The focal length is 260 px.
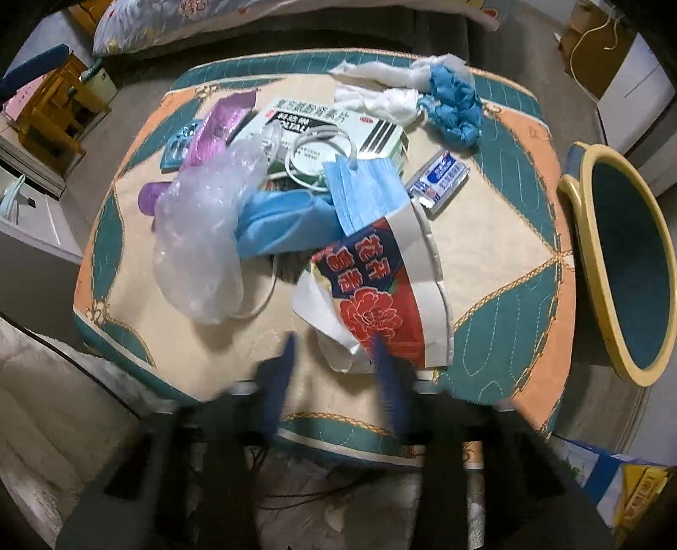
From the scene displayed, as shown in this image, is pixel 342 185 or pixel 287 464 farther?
pixel 287 464

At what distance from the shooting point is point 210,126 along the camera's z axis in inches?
7.29

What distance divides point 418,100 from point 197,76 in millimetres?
307

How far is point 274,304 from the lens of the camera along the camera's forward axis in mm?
168

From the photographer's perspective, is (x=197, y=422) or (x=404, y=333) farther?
(x=404, y=333)

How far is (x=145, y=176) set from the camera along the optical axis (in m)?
0.216

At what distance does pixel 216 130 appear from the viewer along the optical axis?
0.626 feet

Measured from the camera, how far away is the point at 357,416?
0.144 metres

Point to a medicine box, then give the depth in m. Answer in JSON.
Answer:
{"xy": [367, 133], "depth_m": 0.172}

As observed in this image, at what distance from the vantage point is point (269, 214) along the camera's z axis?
14.8 cm

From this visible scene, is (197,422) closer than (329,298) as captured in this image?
Yes

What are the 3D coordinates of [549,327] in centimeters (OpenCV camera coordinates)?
(15.7, 3.7, 13.9)

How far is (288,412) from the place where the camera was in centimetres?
14.9

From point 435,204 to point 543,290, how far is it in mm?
106

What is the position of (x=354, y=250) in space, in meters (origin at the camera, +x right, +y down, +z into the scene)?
(0.009, -0.012, 0.115)

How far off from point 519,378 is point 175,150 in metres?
0.359

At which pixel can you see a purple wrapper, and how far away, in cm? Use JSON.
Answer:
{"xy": [220, 126], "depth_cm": 19.3}

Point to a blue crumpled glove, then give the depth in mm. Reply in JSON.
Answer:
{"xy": [453, 109], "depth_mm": 163}

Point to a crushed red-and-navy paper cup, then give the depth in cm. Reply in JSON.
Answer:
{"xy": [381, 291], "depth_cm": 12.5}

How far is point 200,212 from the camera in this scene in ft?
0.406

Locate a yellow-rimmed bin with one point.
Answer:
[593,236]

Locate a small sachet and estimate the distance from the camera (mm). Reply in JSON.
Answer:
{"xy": [440, 177], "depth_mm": 168}

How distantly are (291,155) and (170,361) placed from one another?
0.182 metres
